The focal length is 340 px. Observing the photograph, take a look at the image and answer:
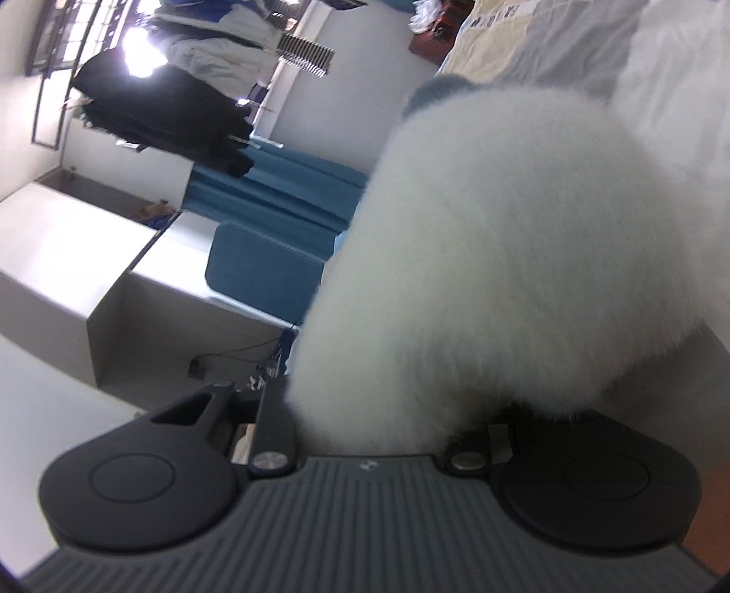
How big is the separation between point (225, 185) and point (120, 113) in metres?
1.039

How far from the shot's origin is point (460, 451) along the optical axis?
0.059 metres

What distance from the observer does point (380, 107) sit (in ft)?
5.837

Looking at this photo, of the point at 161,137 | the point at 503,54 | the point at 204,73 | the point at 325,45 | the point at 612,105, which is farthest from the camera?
the point at 325,45

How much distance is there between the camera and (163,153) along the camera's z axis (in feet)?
5.316

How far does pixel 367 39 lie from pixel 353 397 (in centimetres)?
205.2

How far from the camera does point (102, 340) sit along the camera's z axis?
1.098 meters

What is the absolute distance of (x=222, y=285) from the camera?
1343mm

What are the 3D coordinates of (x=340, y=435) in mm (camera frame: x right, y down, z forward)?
(-7, 34, 69)

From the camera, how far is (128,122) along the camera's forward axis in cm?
83.0

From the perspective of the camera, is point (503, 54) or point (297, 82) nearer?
point (503, 54)

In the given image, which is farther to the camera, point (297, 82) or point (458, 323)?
point (297, 82)

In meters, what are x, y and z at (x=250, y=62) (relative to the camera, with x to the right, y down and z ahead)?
(-0.479, -0.875, 1.065)

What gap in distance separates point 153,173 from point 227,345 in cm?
117.4

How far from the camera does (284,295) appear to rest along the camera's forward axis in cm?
135.8

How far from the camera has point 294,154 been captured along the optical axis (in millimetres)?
1799

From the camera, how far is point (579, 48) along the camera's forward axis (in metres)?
0.145

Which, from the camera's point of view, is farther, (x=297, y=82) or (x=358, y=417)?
(x=297, y=82)

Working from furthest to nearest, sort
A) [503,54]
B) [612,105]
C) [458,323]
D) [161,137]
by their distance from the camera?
[161,137], [503,54], [612,105], [458,323]

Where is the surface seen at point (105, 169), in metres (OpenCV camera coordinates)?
(-1.700, -0.730, 1.571)

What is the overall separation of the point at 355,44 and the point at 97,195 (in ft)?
5.854

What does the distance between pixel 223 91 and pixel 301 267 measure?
792 mm

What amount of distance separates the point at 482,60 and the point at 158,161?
6.591 feet
